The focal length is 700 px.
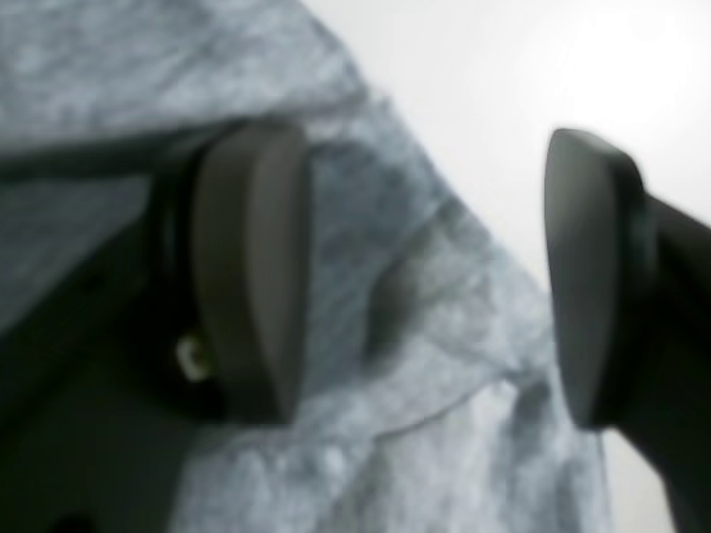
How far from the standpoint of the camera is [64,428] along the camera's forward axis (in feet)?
0.235

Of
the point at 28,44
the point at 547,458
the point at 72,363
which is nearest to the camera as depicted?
the point at 72,363

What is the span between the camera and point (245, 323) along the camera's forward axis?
0.280ft

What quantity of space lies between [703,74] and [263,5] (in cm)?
9.7

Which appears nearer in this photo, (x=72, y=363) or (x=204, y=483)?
(x=72, y=363)

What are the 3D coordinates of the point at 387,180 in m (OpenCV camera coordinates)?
(0.006, -0.016, 0.130)

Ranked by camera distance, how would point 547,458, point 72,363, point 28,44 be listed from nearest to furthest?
point 72,363, point 28,44, point 547,458

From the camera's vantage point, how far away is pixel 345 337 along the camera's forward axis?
0.132 m

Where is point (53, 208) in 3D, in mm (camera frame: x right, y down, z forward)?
(-48, -10, 118)

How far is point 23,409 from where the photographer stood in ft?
0.219

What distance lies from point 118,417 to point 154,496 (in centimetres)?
1.5

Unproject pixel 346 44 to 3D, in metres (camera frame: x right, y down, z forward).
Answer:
(-0.001, -0.039, 0.122)

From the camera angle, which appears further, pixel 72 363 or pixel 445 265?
pixel 445 265

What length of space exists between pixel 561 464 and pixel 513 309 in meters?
0.041

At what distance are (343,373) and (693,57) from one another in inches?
3.97

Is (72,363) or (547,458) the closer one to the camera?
(72,363)

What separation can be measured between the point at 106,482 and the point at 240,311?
0.023 metres

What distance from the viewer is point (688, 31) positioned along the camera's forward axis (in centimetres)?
14.3

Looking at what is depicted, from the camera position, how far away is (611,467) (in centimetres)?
16.0

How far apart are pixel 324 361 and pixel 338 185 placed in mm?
33

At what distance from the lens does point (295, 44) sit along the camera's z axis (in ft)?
0.392

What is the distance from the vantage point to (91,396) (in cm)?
7.6

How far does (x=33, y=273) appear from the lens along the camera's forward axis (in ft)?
0.387
